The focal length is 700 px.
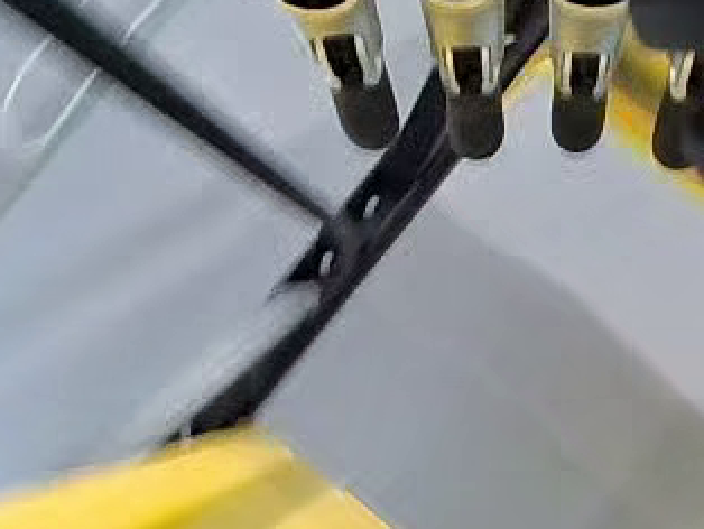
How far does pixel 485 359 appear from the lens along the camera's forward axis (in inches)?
33.44

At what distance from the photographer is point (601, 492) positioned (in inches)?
31.09

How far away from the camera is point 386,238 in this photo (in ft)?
1.989

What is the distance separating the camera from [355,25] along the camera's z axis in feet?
0.495

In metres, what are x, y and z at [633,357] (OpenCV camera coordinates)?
(0.339, 0.111, 0.802)

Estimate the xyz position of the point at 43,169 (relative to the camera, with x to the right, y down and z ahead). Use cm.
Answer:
(-37.0, -11.3, 99.5)

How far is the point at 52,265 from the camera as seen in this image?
0.989 meters

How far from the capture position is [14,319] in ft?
3.272

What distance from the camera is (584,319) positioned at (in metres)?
0.825

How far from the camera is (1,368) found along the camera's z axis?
998 mm

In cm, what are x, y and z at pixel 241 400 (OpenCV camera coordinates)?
(-8.8, 11.2, 60.1)

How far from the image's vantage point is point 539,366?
831mm
